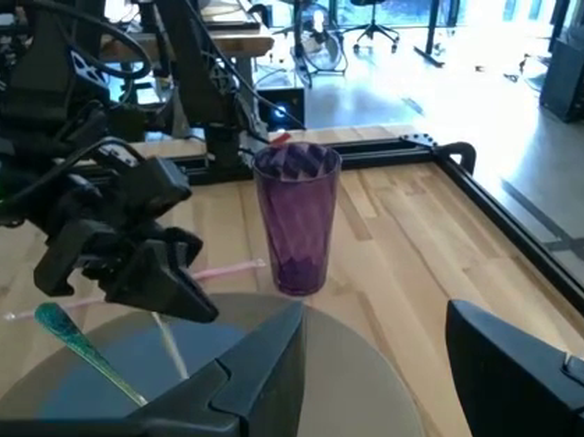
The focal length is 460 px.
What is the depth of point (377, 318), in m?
0.500
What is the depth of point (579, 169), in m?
2.692
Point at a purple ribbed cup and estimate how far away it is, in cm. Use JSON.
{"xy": [297, 216], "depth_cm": 45.2}
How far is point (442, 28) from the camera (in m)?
4.808
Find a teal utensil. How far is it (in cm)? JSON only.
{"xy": [88, 354], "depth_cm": 35.7}
